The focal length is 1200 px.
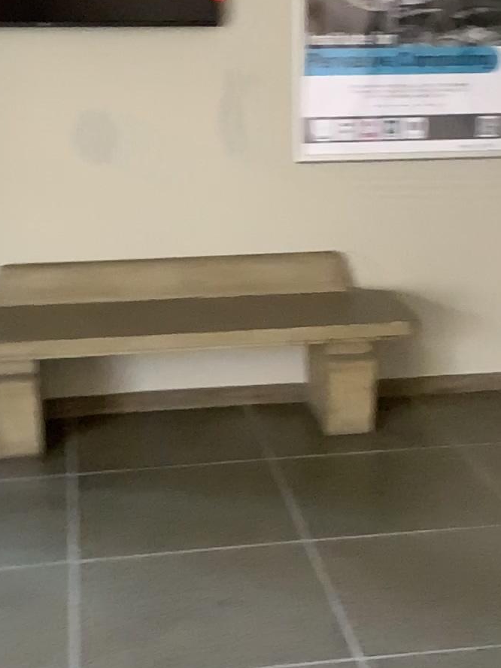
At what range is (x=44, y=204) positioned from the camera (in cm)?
454

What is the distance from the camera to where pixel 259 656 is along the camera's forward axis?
9.67ft

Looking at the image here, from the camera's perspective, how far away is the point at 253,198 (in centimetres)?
465

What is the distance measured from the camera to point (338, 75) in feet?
15.0

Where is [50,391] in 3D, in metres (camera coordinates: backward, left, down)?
(-4.61, 0.76, 0.22)

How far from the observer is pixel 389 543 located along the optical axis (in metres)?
3.56

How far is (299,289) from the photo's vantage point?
446 cm

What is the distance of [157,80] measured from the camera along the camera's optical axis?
177 inches

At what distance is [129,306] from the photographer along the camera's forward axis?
428cm

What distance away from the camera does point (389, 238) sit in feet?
15.7
